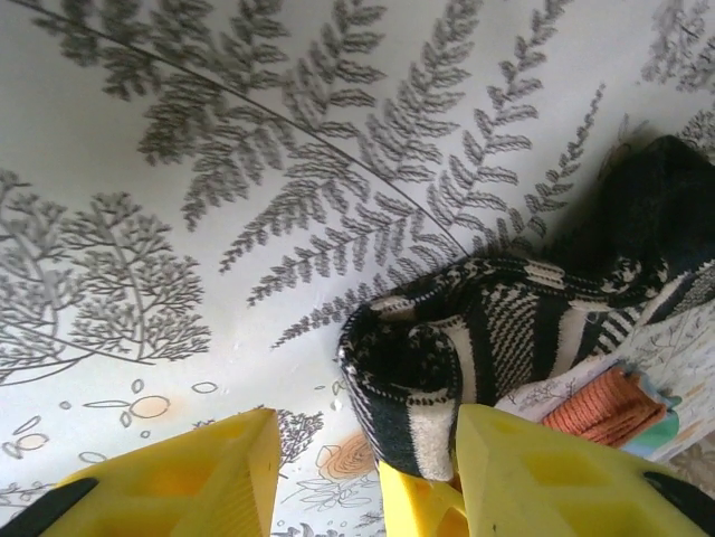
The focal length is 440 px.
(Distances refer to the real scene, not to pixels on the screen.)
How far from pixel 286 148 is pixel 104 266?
0.041m

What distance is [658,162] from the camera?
11.7 cm

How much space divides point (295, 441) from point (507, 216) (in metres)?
0.102

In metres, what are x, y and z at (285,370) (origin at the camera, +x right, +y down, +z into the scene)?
(-0.021, 0.029, 0.123)

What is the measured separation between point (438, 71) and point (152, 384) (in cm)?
9.6

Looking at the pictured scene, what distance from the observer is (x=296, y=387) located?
130 millimetres

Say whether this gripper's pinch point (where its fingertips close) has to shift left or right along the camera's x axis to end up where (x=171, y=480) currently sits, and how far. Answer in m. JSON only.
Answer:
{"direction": "left", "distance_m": 0.034}

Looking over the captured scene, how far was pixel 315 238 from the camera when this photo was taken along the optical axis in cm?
9.7

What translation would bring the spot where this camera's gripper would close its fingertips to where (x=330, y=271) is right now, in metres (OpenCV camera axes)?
(-0.009, -0.034, 0.012)

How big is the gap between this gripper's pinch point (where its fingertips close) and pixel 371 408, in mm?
17

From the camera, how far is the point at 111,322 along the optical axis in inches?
3.52

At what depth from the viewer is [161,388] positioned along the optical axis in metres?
0.108

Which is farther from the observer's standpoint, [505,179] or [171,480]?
[505,179]

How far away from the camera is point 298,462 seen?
161mm

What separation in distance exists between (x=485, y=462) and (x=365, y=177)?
0.058 meters

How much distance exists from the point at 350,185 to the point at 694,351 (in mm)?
314

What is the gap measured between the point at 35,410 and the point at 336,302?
0.237 feet

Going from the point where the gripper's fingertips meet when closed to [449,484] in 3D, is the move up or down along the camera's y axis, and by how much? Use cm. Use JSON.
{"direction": "down", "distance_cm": 3.7}

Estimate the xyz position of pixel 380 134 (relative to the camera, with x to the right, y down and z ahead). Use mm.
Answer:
(4, -27, 87)

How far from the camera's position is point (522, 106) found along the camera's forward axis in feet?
0.318

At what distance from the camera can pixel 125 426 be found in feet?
0.364

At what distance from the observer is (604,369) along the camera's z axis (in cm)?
23.7

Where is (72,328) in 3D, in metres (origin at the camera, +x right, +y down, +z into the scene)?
(-0.058, 0.012, 0.086)

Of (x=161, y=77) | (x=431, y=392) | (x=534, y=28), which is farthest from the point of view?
(x=431, y=392)

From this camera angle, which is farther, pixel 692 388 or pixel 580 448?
pixel 692 388

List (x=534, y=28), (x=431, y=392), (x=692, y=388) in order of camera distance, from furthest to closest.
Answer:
1. (x=692, y=388)
2. (x=431, y=392)
3. (x=534, y=28)

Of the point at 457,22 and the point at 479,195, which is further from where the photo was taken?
the point at 479,195
